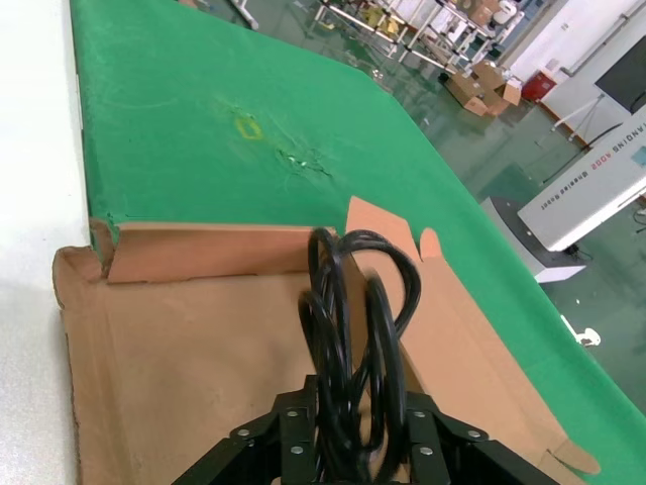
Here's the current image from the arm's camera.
| front-most of the spot at pixel (456, 102), the spot at pixel (283, 376) | The spot at pixel (283, 376) |
| farther from lens, the spot at pixel (625, 91) or the spot at pixel (550, 206) | The spot at pixel (625, 91) |
| the spot at pixel (566, 102) distance from viewpoint | 20.1ft |
